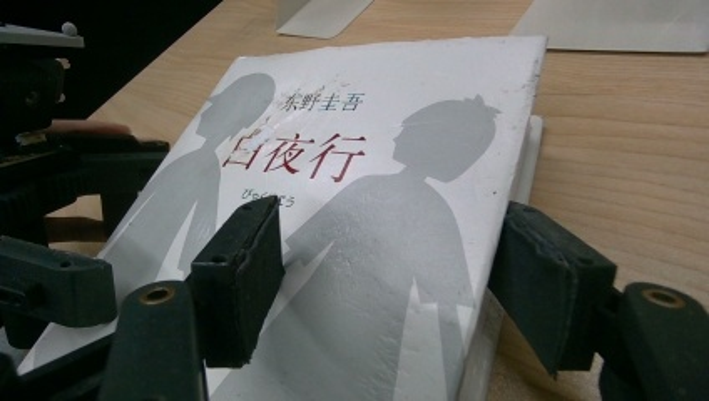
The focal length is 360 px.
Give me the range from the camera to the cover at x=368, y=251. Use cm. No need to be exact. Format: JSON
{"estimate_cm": 9}
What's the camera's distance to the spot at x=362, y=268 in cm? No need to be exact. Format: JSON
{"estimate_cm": 9}
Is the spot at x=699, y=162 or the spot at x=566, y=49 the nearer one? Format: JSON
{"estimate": "spot at x=699, y=162"}
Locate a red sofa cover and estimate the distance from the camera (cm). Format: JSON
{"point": null, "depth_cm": null}
